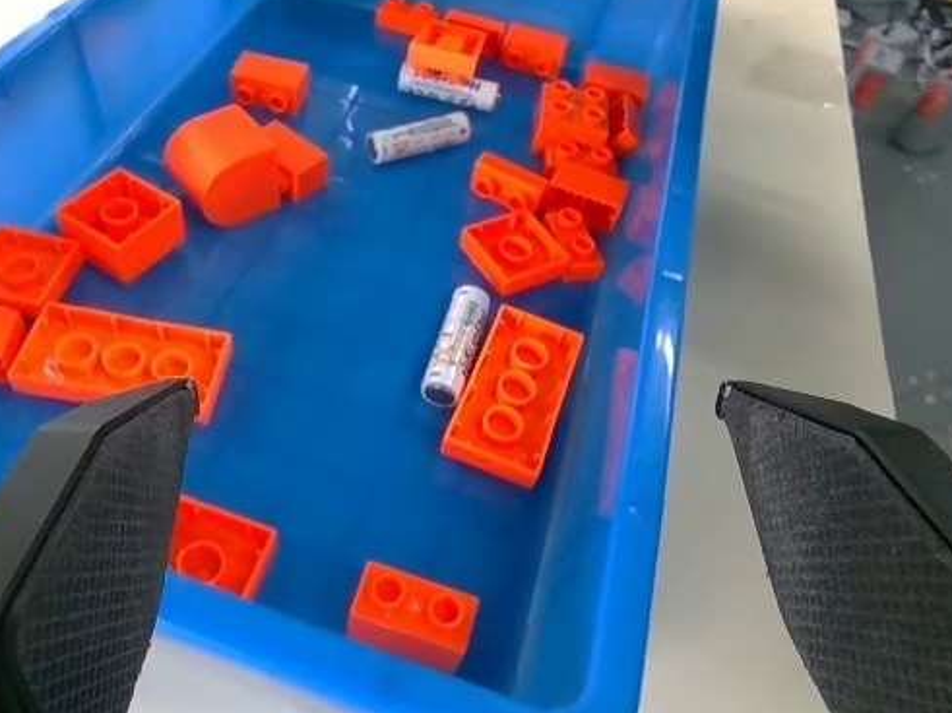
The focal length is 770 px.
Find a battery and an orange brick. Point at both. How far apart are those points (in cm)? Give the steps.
Battery: at (464, 320), depth: about 24.8 cm
Orange brick: at (413, 617), depth: about 18.4 cm
Difference in the image plane: about 7.7 cm
Depth difference = 24.8 - 18.4 = 6.4 cm
Distance = sqrt(difference in the image plane^2 + depth difference^2) = sqrt(7.7^2 + 6.4^2) = 10.0 cm
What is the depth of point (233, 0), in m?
0.36
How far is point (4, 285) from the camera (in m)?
0.24
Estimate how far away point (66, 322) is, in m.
0.23
